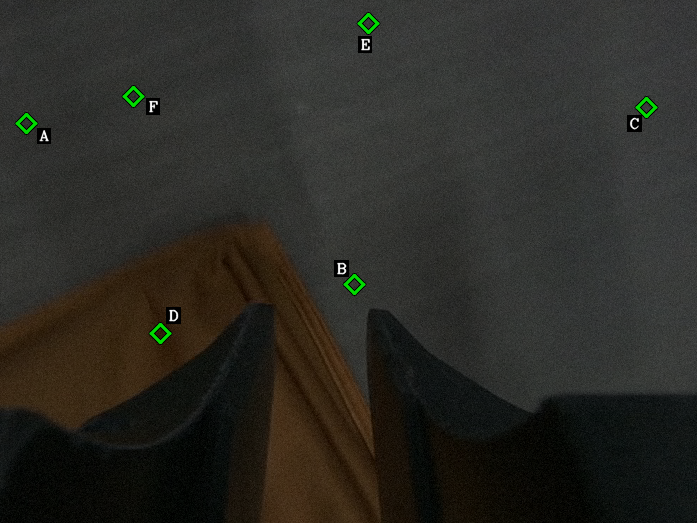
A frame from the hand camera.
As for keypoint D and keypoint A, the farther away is keypoint D.
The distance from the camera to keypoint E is one hundred ninety-one millimetres.
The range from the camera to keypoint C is two hundred thirty-nine millimetres.
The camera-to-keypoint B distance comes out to two hundred thirteen millimetres.
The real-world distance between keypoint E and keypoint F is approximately eighty-four millimetres.
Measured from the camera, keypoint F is one hundred seventy-two millimetres away.
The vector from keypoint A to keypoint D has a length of eighty millimetres.
